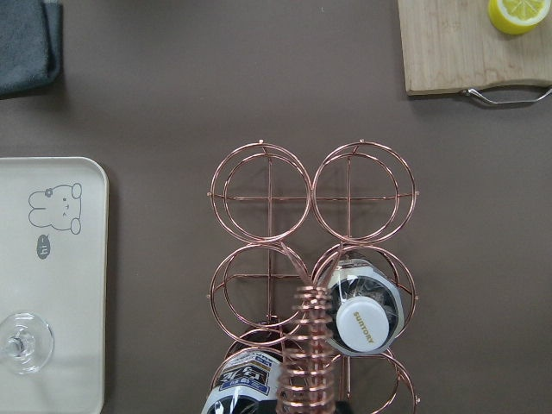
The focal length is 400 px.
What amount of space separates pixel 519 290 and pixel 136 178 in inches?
17.82

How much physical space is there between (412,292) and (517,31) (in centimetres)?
31.7

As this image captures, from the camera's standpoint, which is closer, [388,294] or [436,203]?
[388,294]

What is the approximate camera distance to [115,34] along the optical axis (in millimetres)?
481

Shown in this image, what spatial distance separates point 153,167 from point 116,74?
0.399ft

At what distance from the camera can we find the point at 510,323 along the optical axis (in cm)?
44.3

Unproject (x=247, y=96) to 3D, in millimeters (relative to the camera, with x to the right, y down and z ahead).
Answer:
(-34, -133, 470)

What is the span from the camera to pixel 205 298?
45.7 centimetres

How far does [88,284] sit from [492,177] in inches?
18.76

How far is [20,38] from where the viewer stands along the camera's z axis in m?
0.474

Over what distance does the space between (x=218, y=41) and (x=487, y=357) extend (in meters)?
0.473

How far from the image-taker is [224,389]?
28.5 cm

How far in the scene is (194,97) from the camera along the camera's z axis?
1.550 feet

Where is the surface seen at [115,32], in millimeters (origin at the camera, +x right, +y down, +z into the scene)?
(-194, -213, 481)

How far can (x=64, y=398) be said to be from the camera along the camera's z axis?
1.489ft

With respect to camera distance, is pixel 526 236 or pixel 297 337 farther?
pixel 526 236

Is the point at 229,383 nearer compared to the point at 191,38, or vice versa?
the point at 229,383

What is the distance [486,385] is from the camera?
440 millimetres

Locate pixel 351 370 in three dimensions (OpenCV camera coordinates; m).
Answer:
(0.084, 0.179, 0.447)

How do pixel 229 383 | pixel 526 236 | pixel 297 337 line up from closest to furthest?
pixel 297 337 → pixel 229 383 → pixel 526 236

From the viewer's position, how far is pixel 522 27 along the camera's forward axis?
0.439 m

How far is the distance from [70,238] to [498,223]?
489mm

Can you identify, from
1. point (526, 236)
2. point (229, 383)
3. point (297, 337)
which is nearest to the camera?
point (297, 337)
